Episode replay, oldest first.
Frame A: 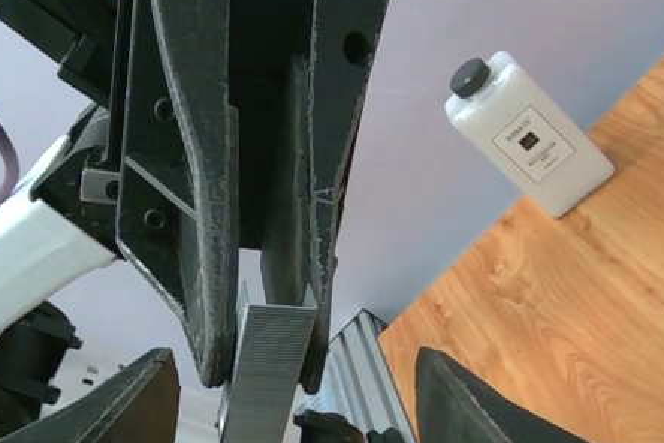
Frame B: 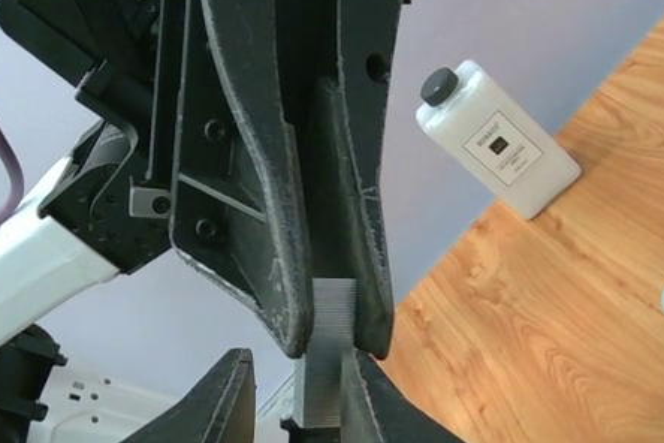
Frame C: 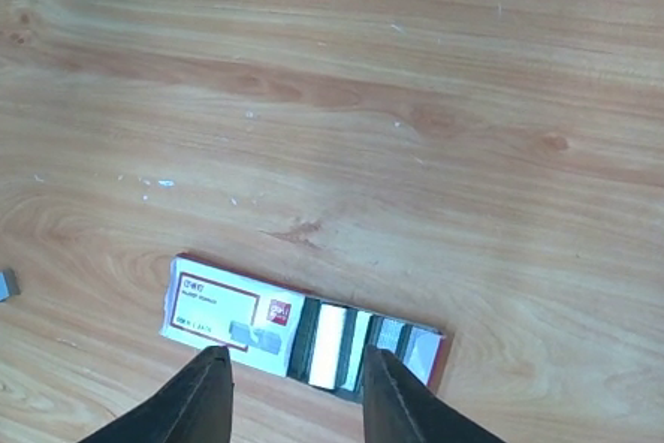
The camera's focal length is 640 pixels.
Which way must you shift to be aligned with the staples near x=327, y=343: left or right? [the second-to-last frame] right
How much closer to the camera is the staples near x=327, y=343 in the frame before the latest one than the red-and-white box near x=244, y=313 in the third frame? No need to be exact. 140 mm
